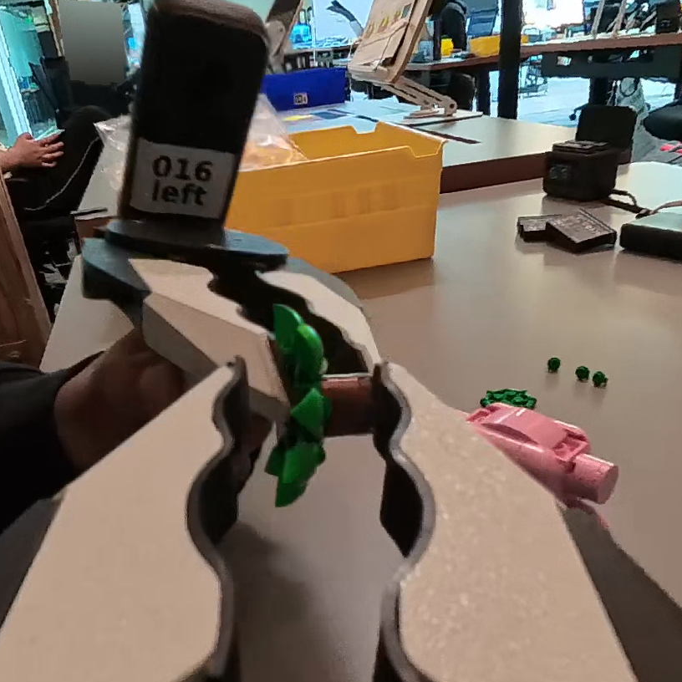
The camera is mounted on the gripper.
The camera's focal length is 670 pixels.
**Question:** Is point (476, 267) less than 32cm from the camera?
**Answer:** no

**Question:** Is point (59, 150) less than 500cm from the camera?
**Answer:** yes

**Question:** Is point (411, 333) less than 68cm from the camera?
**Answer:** yes

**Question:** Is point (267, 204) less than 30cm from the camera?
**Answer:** no

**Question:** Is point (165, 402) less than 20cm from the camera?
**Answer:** no

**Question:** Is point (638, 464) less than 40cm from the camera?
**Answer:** yes

